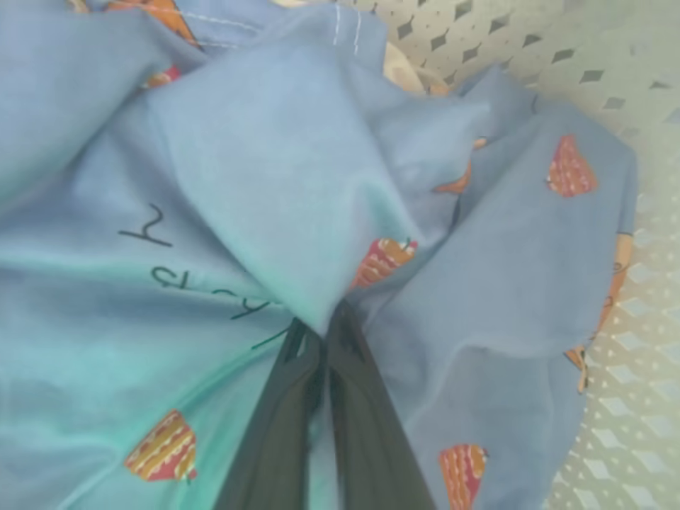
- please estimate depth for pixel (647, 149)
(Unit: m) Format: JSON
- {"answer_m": 0.109}
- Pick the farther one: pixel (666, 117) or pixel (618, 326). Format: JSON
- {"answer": "pixel (618, 326)"}
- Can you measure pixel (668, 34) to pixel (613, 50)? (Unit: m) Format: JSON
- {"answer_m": 0.013}
